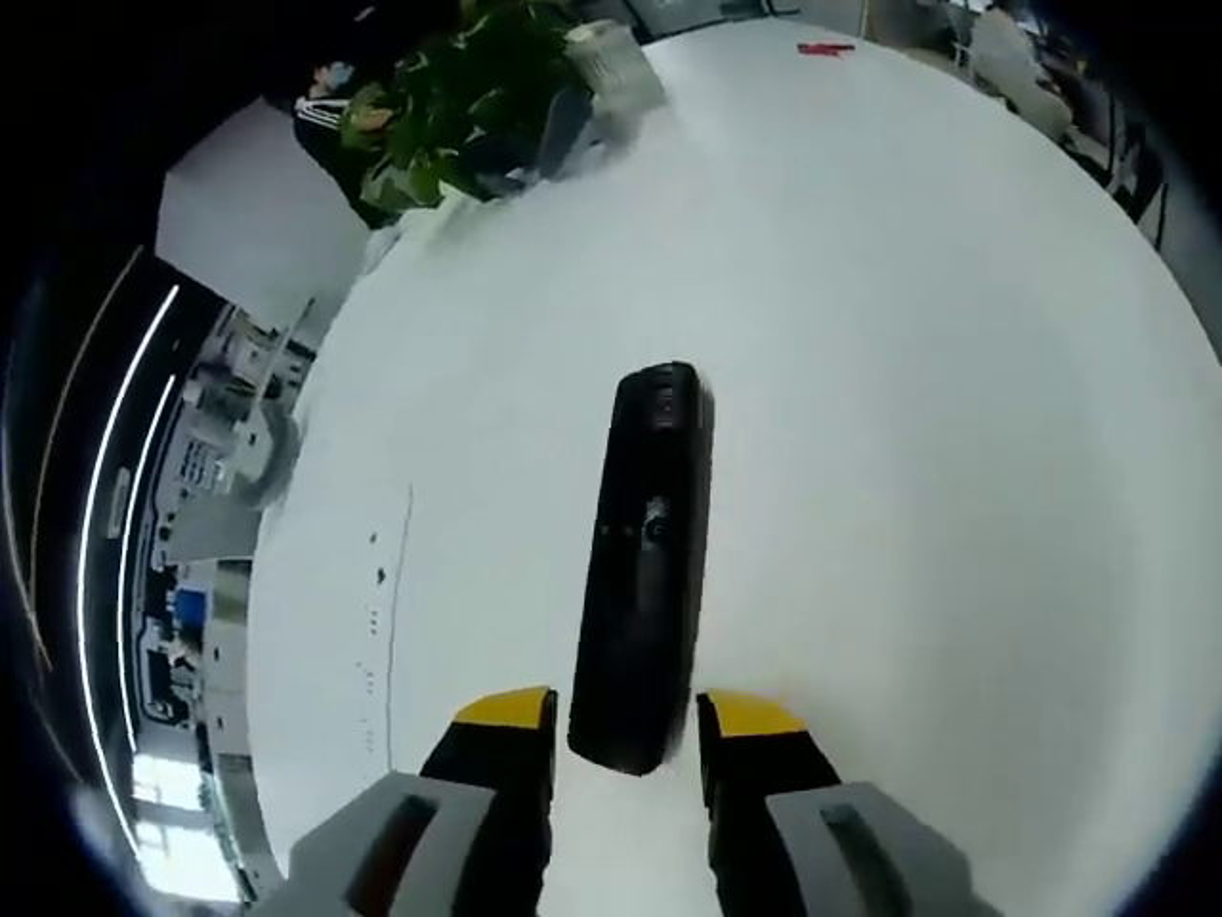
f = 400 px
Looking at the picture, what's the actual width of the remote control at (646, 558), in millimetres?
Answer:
40 mm.
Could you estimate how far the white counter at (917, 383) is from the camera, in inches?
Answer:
4.8 in.
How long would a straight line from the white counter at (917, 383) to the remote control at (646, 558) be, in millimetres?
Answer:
124 mm.
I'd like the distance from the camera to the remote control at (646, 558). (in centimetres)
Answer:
13.6 cm.
